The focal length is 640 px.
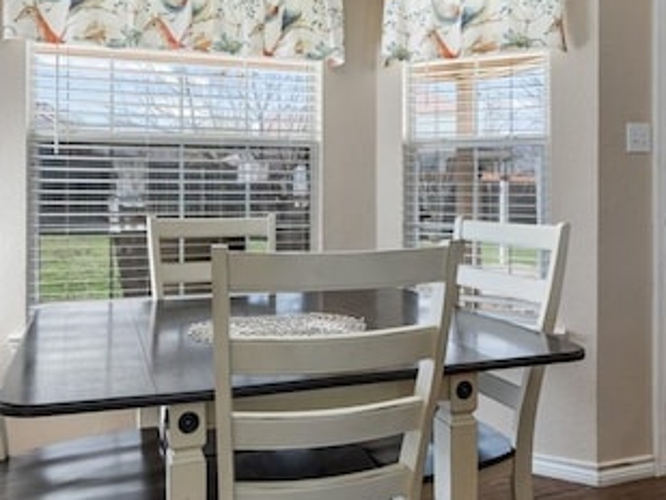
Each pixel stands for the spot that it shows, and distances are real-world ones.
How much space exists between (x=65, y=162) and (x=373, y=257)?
172 cm

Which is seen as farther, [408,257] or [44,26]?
[44,26]

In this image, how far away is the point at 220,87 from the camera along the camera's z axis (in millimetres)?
2606

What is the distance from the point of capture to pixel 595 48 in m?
2.47

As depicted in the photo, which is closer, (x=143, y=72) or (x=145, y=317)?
(x=145, y=317)

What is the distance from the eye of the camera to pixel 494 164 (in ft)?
9.00

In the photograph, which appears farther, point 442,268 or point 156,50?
point 156,50

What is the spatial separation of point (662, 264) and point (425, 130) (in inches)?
41.8

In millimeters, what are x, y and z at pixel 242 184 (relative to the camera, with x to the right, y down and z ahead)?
(-392, -284, 2691)

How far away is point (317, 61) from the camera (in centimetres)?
270

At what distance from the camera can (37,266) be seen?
2.41 meters

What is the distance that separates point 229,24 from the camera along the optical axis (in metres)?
2.48

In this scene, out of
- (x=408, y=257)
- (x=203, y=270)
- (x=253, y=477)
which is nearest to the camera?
(x=408, y=257)

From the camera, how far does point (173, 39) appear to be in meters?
2.39

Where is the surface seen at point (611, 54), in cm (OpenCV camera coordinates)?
(105, -75, 249)

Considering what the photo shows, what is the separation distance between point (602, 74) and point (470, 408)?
1.62 meters

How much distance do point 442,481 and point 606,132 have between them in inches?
63.7

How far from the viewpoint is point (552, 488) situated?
258 centimetres

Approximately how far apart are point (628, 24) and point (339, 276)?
201 centimetres

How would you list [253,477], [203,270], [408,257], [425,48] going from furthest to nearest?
[425,48] > [203,270] > [253,477] > [408,257]

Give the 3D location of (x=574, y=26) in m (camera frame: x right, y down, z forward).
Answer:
(0.93, -0.87, 2.51)

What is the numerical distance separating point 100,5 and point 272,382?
68.5 inches

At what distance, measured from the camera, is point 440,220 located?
2849 mm
